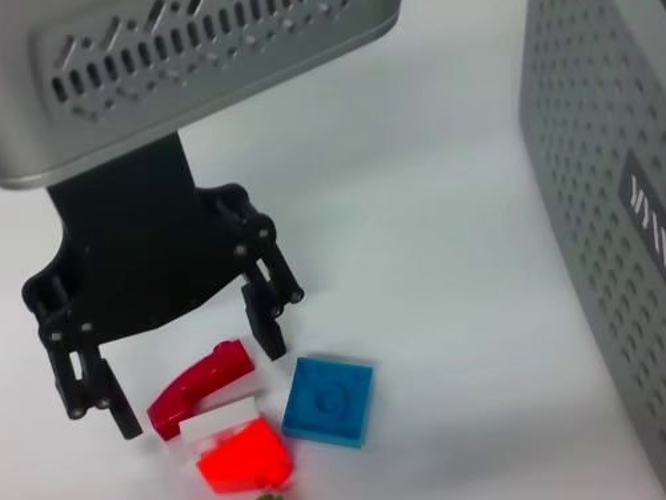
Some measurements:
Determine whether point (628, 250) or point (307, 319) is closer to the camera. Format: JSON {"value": "point (628, 250)"}
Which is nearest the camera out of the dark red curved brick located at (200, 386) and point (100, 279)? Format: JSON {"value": "point (100, 279)"}
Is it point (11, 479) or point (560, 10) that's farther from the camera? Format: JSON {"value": "point (11, 479)"}
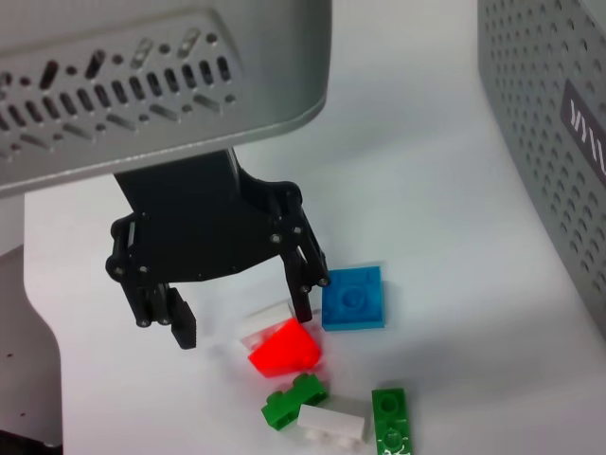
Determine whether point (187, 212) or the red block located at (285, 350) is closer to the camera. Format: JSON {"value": "point (187, 212)"}
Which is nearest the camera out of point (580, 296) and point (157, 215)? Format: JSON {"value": "point (157, 215)"}
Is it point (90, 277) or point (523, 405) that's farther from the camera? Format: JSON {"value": "point (90, 277)"}
